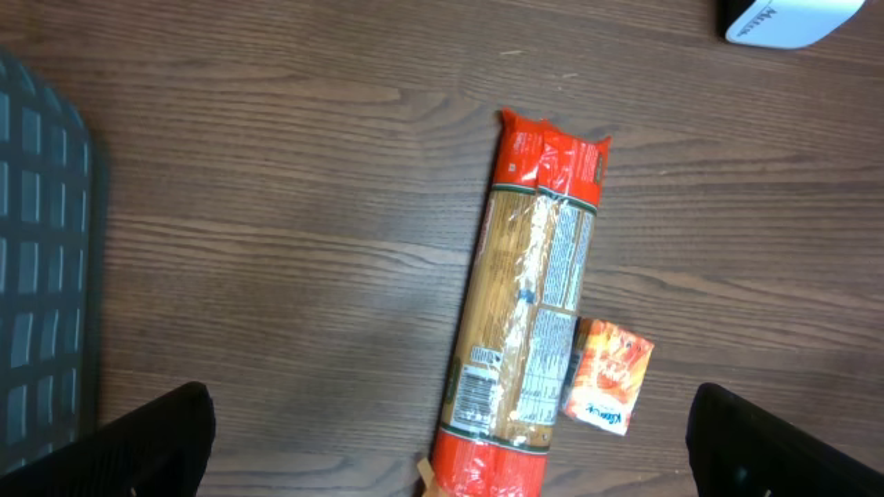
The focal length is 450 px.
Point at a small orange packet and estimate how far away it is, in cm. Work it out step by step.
Pixel: (612, 352)
Endpoints: (588, 421), (619, 327)
Size in the image = √((619 − 588)² + (421 − 327)²) = 99 px
Physical size ≈ 7.2 cm
Depth = focal length × physical size / size in the image = 450 × 7.2 / 99 = 32.7 cm
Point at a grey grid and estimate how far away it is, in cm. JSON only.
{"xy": [44, 137], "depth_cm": 24.3}
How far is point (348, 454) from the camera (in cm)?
33.2
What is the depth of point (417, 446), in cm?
33.8
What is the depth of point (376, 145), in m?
0.35
